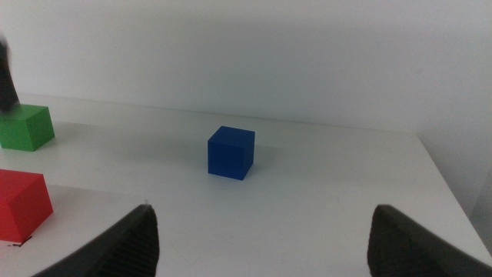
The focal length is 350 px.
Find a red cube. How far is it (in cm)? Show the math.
Position in the image: (21, 204)
Opposite edges: (26, 172), (26, 239)
Size in the image = 239 - 172 = 67 px
True size ≈ 6.7 cm
Depth = focal length × true size / size in the image = 350 × 6.7 / 67 = 35.0 cm
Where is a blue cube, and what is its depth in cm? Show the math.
Position in the image: (230, 152)
Opposite edges: (226, 177), (234, 127)
Size in the image = √((234 - 226)² + (177 - 127)²) = 51 px
True size ≈ 6.9 cm
Depth = focal length × true size / size in the image = 350 × 6.9 / 51 = 47.4 cm
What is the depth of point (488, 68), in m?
0.546
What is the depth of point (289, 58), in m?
0.591
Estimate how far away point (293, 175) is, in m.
0.478
